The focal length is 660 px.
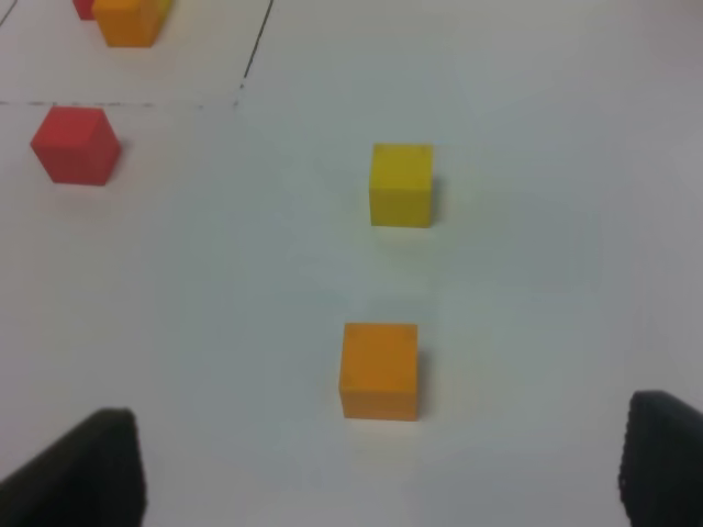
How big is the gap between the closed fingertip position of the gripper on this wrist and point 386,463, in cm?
24.7

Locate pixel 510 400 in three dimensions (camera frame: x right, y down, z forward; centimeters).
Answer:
(9.0, 7.4, 37.1)

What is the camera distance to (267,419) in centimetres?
37.5

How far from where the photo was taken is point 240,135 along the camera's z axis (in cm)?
51.9

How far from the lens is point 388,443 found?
1.184 ft

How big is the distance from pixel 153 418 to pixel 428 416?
0.514 feet

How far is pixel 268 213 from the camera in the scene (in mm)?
468

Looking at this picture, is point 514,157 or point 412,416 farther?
point 514,157

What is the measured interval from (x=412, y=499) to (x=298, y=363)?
0.10 meters

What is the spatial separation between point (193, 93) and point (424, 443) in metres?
0.35

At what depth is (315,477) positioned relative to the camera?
1.157ft

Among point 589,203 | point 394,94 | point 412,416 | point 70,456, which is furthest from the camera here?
point 394,94

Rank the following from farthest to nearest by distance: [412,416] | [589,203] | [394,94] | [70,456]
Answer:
[394,94]
[589,203]
[412,416]
[70,456]

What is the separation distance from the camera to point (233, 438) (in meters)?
0.37

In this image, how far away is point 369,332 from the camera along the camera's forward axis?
1.196 ft

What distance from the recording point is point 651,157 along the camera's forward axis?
472 mm

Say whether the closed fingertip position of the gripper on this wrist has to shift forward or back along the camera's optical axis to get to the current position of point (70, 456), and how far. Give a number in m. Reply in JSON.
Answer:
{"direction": "back", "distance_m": 0.022}

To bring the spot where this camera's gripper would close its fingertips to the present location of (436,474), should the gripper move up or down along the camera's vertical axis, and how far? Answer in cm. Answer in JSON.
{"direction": "down", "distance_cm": 7.8}

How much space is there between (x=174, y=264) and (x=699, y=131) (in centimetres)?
38.5

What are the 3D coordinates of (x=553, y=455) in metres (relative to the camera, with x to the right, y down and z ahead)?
(0.107, 0.099, 0.351)

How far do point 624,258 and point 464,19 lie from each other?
11.01 inches

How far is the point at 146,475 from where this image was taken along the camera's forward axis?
0.36 m

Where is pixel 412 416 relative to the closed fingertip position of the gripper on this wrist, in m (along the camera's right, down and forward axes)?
(0.030, 0.051, 0.243)

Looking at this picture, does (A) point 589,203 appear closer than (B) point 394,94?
Yes

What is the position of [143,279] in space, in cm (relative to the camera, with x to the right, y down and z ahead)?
(-13.7, 0.8, 44.1)

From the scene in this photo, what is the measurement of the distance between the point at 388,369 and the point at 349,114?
0.813ft
